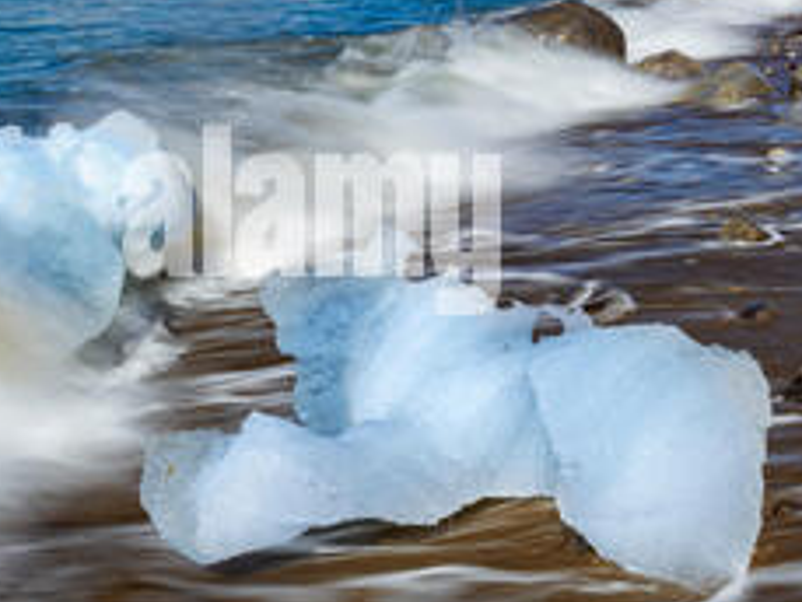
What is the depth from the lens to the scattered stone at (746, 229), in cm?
467.6
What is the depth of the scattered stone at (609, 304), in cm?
400.4
